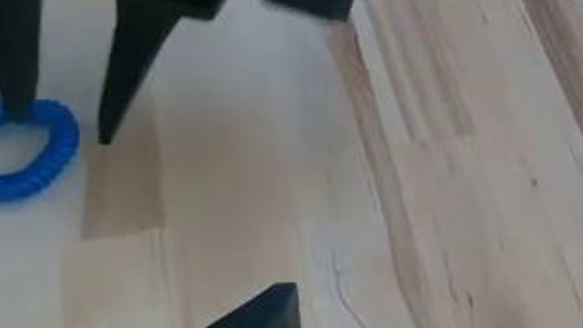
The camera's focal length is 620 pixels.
**Question:** What's the z-distance of the point at 220,159 from the camera?
**Answer:** ~265 millimetres

**Question:** In this image, which is closer: the point at 296,105 or the point at 503,243?
**Answer:** The point at 503,243

**Question:** What's the spatial distance between the point at 524,216 and the point at 29,102?
**Answer:** ~198 millimetres

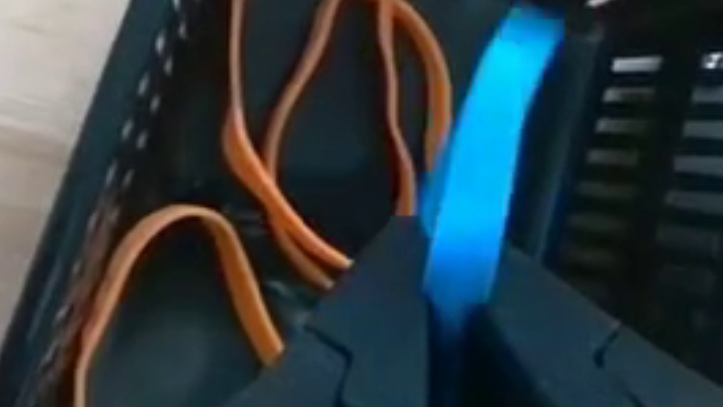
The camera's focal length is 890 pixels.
**Question:** What's the z-distance of the point at 383,96 from the camera?
**Answer:** ~188 millimetres

**Question:** What's the spatial distance between the point at 200,252 and the point at 383,96?
**Answer:** ~50 millimetres

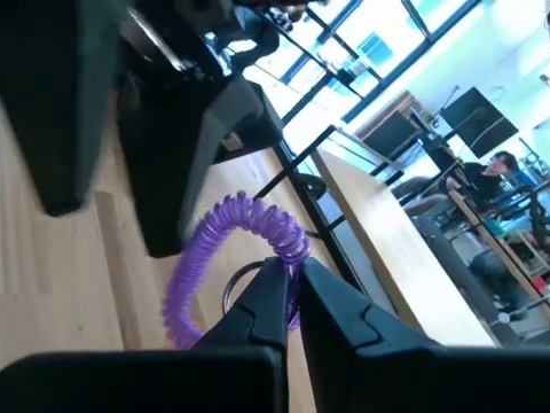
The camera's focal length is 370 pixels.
**Question:** What's the z-distance of the point at 433,203 from the camera?
**Answer:** ~3525 millimetres

**Question:** What's the spatial distance between the point at 54,313 and the point at 127,163?
**Answer:** ~185 millimetres

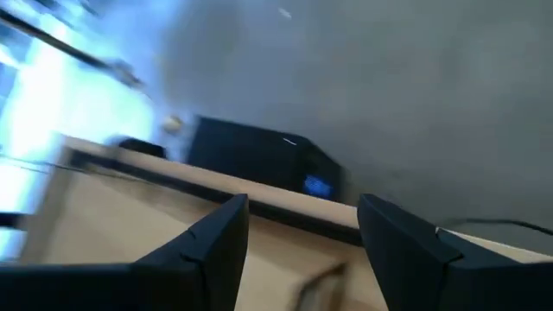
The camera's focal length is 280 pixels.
**Question:** What's the z-distance of the point at 368,218 from the camera?
**Answer:** ~95 millimetres

**Question:** What's the spatial distance between the point at 370,13 and the point at 368,218?
**Answer:** ~1390 millimetres

